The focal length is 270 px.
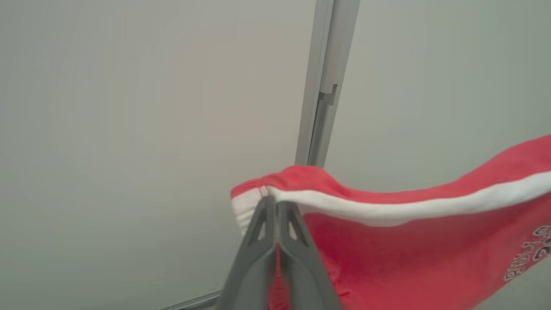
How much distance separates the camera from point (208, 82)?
1.135 feet

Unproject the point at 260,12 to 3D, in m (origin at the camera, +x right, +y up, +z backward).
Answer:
(-0.017, 0.167, -0.338)

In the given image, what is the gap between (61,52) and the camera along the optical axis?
272 mm

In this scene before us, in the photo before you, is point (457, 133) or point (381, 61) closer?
point (381, 61)

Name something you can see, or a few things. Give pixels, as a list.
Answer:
- garment [426, 251]

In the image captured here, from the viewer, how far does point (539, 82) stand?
2.169 feet

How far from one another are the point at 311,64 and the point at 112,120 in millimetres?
265

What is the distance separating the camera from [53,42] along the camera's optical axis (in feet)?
0.874

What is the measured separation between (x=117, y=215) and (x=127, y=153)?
0.094 meters

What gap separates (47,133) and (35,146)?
0.020 m

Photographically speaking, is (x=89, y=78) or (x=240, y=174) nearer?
(x=89, y=78)

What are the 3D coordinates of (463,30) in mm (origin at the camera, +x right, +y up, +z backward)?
(332, 221, -488)

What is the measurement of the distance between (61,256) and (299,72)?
0.415 metres

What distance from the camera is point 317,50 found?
1.291 feet

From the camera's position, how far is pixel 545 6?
543 mm

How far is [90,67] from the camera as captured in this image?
0.288 metres

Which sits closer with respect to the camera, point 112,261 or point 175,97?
point 175,97

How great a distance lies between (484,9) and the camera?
0.485m
